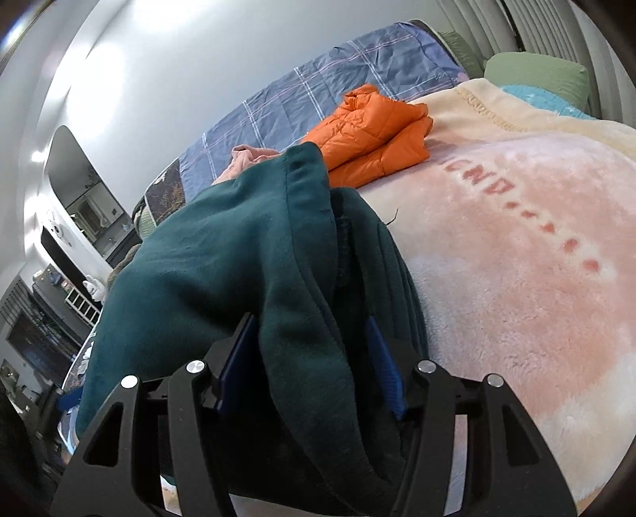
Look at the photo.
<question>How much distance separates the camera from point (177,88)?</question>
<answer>Estimated at 106.3 cm.</answer>
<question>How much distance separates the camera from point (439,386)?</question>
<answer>Estimated at 6.3 cm.</answer>
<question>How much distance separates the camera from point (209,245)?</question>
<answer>Estimated at 13.1 cm.</answer>
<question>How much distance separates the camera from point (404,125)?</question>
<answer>Estimated at 28.2 cm.</answer>
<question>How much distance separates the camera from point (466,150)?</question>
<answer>Estimated at 24.6 cm.</answer>
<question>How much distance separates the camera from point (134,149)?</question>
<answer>Estimated at 131.8 cm.</answer>
